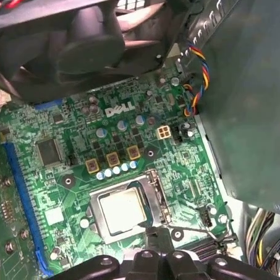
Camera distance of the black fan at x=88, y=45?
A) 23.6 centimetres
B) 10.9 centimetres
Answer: B
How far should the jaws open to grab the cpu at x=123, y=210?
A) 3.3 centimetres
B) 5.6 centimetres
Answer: A
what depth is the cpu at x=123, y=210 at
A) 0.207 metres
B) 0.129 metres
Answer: A
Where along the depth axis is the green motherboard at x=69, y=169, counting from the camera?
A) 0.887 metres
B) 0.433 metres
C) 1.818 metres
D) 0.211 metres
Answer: D
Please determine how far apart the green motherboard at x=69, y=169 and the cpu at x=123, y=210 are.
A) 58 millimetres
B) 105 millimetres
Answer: A
